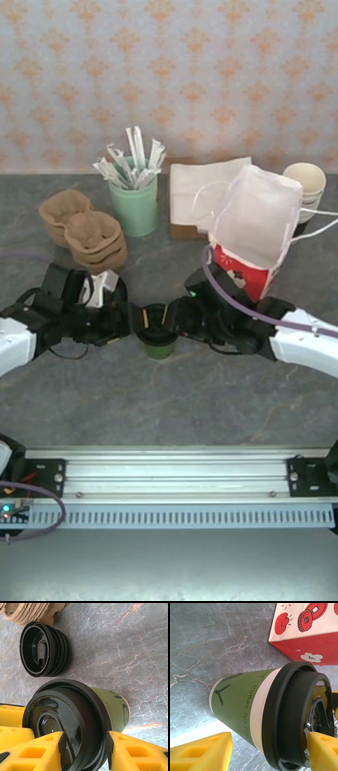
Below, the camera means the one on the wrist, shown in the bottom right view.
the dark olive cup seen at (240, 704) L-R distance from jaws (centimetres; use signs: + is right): -2.1
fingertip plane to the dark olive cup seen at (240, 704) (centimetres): 1.7
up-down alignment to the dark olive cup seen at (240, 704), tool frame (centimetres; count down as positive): -1.6
